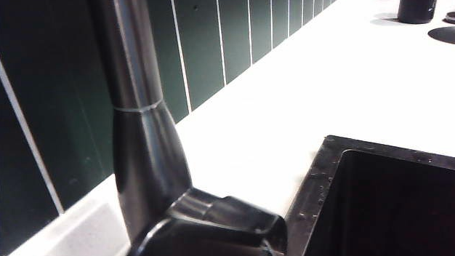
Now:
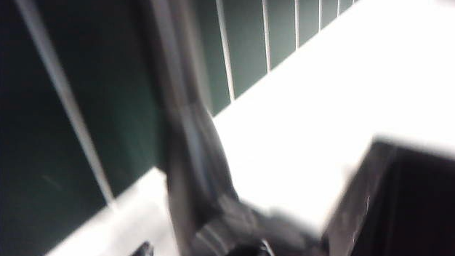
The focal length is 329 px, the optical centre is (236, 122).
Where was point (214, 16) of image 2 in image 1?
[171, 28]
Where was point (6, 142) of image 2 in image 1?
out of view
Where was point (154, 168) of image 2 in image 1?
[110, 178]
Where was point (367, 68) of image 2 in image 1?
[317, 83]
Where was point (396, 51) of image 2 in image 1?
[342, 68]
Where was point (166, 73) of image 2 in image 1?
[124, 73]
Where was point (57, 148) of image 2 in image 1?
[6, 156]
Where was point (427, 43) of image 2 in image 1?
[369, 61]
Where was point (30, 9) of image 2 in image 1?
out of view
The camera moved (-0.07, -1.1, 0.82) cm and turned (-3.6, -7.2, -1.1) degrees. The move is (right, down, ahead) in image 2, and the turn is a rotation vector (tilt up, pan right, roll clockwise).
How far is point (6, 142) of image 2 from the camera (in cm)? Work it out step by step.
In image 1: out of view, so can't triangulate
Estimated depth ≈ 17.5 cm
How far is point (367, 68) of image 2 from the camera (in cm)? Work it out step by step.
In image 1: (317, 83)
Lens distortion: small
Without the rotation = (317, 83) rotated by (3.6, 7.2, 1.1) degrees = (365, 62)
Shift in y = 62 − 68 = -6 px, too small to triangulate
Estimated depth ≈ 52.2 cm
